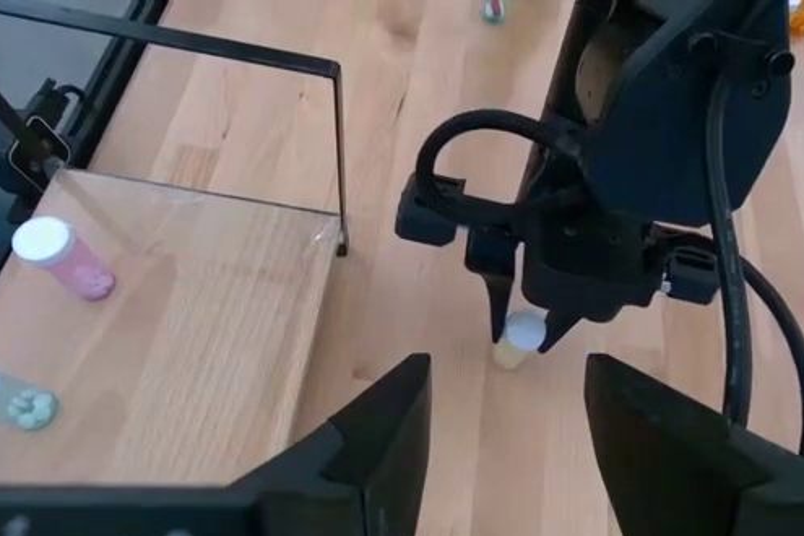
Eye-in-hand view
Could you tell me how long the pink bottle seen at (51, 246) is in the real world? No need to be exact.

Roughly 6 centimeters at its longest.

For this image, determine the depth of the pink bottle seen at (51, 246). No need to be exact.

The camera is 27 centimeters from the pink bottle seen at (51, 246).

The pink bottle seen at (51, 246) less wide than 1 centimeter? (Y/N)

N

